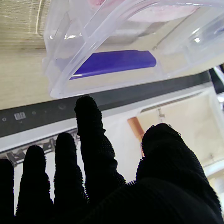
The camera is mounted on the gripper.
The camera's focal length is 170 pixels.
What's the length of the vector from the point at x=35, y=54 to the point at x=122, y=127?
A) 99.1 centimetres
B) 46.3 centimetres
B
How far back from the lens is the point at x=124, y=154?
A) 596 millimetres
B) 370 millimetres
A
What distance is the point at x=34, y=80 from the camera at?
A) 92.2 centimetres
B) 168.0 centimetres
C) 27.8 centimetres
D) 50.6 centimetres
C
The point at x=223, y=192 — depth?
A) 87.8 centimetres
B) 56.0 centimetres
A
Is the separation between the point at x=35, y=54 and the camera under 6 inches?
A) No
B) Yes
A
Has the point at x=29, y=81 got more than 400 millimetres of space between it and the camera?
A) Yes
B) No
B
